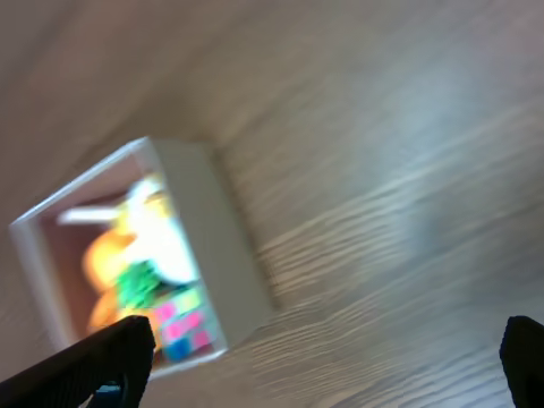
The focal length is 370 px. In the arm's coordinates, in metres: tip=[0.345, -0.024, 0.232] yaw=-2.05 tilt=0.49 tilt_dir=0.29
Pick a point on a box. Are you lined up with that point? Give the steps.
Box: pixel (51, 243)
Spot straight below the gripper: (419, 220)
Offset right in the picture ≈ -0.366 m
Offset up in the picture ≈ -0.033 m
Picture right, in the arm's axes = (cos(yaw), sin(yaw)) = (cos(-2.05), sin(-2.05)) = (-0.461, -0.887)
Picture up, in the arm's axes = (-sin(yaw), cos(yaw)) = (0.887, -0.461)
Move = offset right × picture right + offset up × picture up = -0.366 × (-0.461, -0.887) + (-0.033) × (0.887, -0.461) = (0.139, 0.340) m
Goal = tip + move = (0.345, -0.024) + (0.139, 0.340) = (0.484, 0.316) m
Length of the move = √(0.139² + 0.340²) = 0.367 m
Lined up (within 0.02 m)? 0.367 ≥ 0.02, so no
